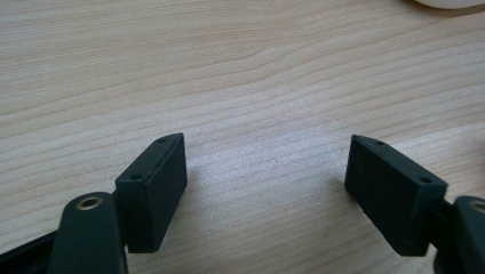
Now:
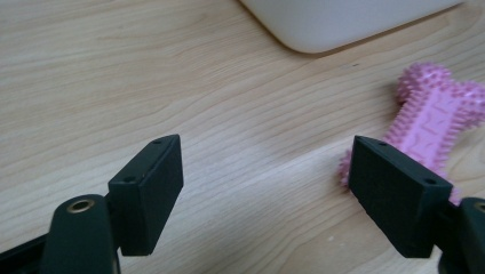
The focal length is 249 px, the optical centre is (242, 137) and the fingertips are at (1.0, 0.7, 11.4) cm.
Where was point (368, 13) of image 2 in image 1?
out of view
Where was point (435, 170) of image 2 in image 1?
out of view
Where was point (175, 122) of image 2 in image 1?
[269, 71]
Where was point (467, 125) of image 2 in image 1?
out of view
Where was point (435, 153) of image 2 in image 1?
out of view
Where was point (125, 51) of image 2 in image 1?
out of view
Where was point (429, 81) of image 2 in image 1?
out of view
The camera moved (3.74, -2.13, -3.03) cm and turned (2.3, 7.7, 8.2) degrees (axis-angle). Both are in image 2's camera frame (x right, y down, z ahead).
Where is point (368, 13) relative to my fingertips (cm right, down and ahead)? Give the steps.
Same point in image 1: out of view, so can't triangulate
Depth: about 18.6 cm
Right of the camera: about 9.5 cm
Down from the camera: about -9.4 cm
Offset = (right, down, depth) - fingertips = (9.5, -9.4, 18.6) - (1.0, 0.7, 11.4) = (8.5, -10.1, 7.2) cm
Would closing now pinch that exact spot? no
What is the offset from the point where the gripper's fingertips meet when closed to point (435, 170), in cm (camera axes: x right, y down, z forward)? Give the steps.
Same point in image 1: out of view, so can't triangulate
Depth: about 12.7 cm
Right of the camera = (x - centre x) * depth / focal length = (435 - 242) * 12.7 / 249 = 9.8 cm
Down from the camera = (y - centre y) * depth / focal length = (170 - 137) * 12.7 / 249 = 1.7 cm
Offset = (right, down, depth) - fingertips = (9.8, 1.7, 12.7) - (1.0, 0.7, 11.4) = (8.8, 1.0, 1.3) cm
Would closing now pinch that exact spot? no
